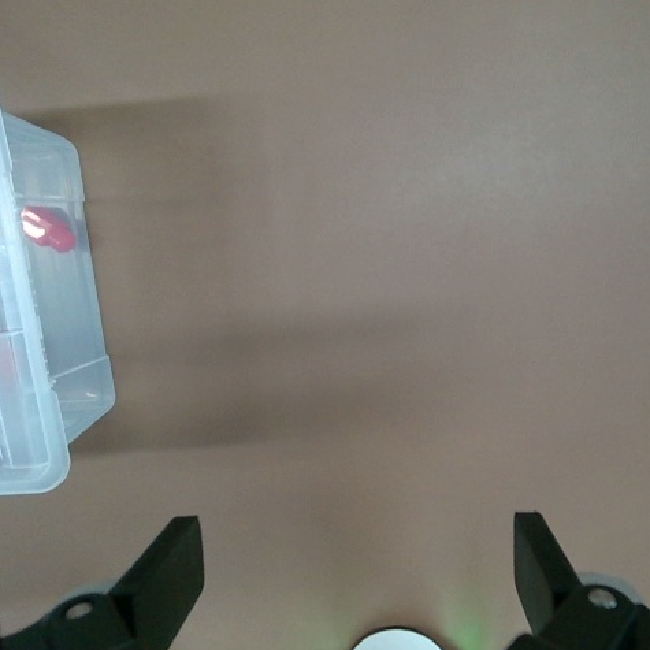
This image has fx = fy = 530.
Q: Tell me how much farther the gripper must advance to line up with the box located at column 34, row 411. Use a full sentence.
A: In the pointing direction, the distance still to close between the jaws and the box located at column 34, row 411 is 12.4 inches.
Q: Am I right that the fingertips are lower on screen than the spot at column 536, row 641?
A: No.
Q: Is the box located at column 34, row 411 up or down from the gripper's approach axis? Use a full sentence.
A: In the gripper frame, pointing straight at the box located at column 34, row 411 requires the gripper to move down.
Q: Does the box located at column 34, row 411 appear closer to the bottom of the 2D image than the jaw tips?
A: No.
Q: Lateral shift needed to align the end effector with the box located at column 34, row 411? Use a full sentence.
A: For the fingers to line up with the box located at column 34, row 411, the hand should shift 12.4 inches left.
